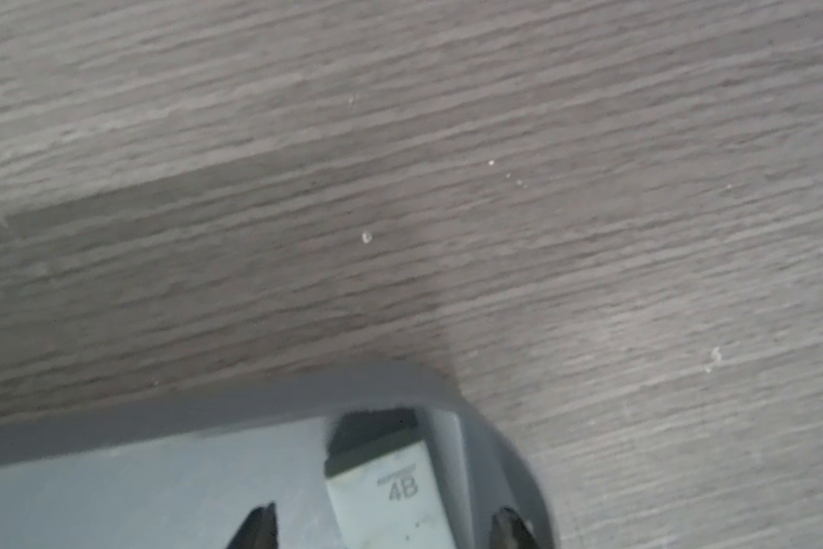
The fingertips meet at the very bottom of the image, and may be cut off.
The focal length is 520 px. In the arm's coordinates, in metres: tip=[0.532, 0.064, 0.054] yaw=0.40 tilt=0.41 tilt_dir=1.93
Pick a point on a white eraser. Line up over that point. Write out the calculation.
White eraser: at (385, 494)
Where the gripper would land: (396, 477)
Offset right in the picture: about -0.002 m
Offset up in the picture: about -0.003 m
Picture right, in the arm's axes = (cos(yaw), sin(yaw)) = (cos(0.40), sin(0.40)) = (0.921, 0.389)
Picture up, in the arm's axes = (-sin(yaw), cos(yaw)) = (-0.389, 0.921)
Move = offset right * picture right + offset up * picture up = -0.002 * (0.921, 0.389) + (-0.003) * (-0.389, 0.921) = (-0.001, -0.004) m
New position = tip + move = (0.532, 0.064) + (-0.001, -0.004) = (0.531, 0.060) m
Distance to move = sqrt((-0.001)^2 + (-0.004)^2) = 0.004 m
Lined up before the move (within 0.02 m)? 0.004 < 0.02, so yes
